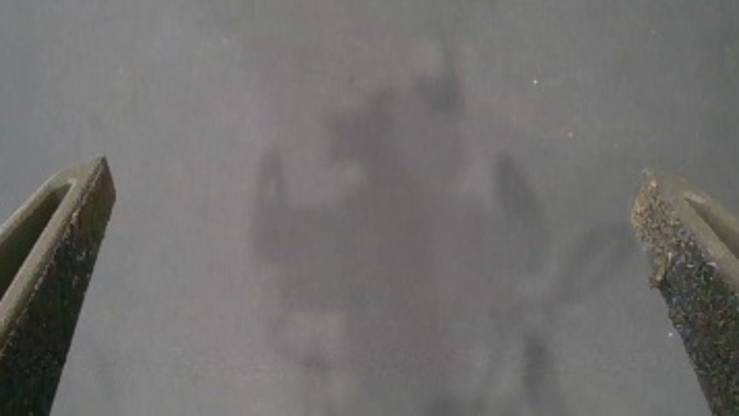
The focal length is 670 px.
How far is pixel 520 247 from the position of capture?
315 mm

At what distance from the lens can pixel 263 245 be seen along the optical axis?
320mm

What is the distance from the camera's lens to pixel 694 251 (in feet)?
0.352

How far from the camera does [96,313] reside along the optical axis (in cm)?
32.9

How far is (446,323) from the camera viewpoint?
324mm

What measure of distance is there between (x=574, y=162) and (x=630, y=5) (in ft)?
0.230

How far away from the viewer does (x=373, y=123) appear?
307 mm

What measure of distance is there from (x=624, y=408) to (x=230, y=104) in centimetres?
23.4

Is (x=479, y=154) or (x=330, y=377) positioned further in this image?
(x=330, y=377)

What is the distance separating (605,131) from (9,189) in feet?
0.927

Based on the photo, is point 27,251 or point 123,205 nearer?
point 27,251

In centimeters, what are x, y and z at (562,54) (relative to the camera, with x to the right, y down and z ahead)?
(8.3, -6.7, 29.8)

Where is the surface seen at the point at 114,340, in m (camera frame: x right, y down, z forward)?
(-0.129, 0.067, 0.332)

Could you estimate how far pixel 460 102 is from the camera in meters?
0.304

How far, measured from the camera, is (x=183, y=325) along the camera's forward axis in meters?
0.329

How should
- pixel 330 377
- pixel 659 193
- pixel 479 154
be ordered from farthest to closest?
1. pixel 330 377
2. pixel 479 154
3. pixel 659 193

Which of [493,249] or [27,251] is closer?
[27,251]

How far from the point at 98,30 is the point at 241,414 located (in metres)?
0.201

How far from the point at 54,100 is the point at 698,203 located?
287 mm

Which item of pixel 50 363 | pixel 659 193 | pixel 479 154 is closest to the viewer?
pixel 50 363

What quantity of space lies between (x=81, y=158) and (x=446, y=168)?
0.173 metres

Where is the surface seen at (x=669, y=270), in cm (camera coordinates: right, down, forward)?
(5.0, 1.0, 11.6)

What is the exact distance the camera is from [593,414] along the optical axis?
1.079ft
